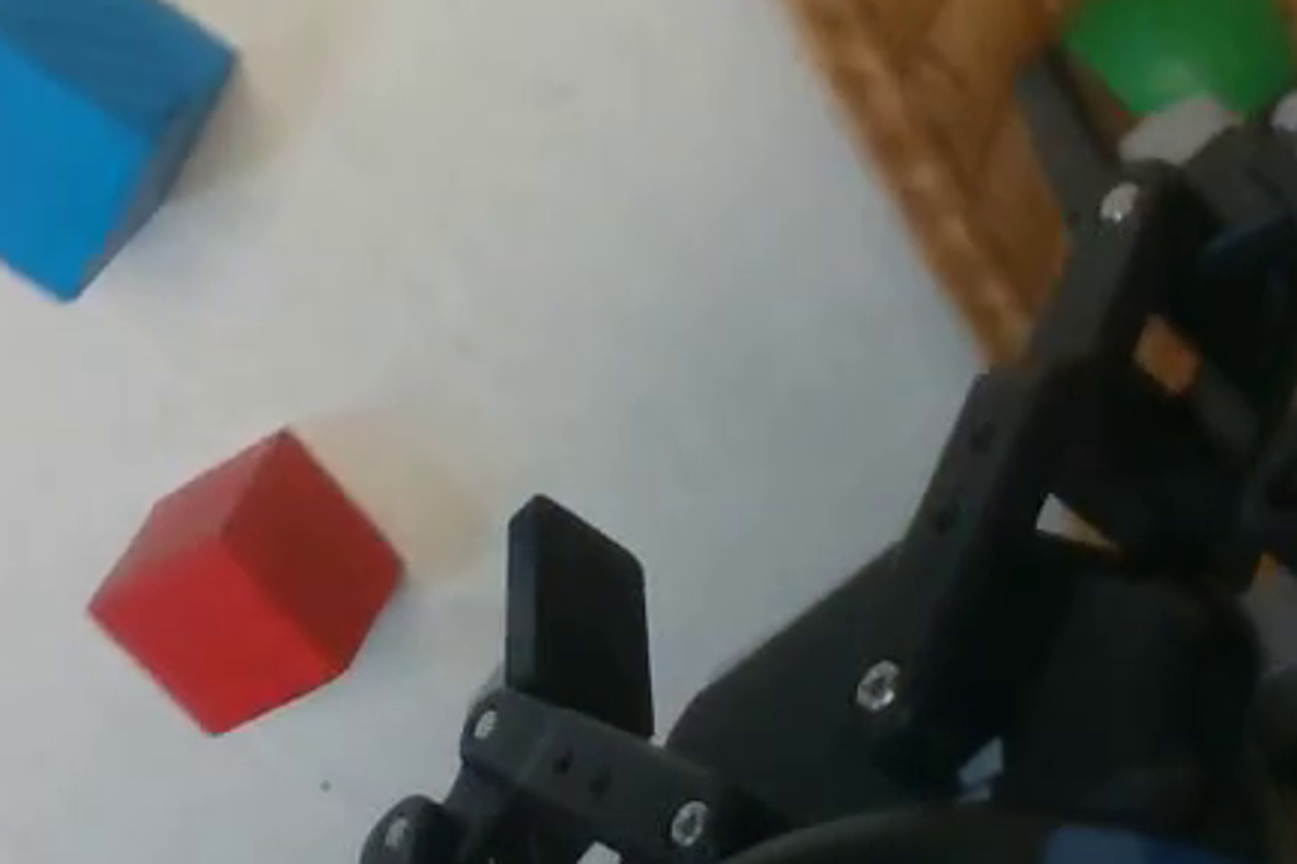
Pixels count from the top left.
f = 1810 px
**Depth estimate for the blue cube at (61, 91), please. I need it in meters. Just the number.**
0.364

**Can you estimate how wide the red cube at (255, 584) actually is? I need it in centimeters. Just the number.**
6.6

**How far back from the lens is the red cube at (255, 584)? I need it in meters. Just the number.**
0.434

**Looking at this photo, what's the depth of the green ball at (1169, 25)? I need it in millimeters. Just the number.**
307

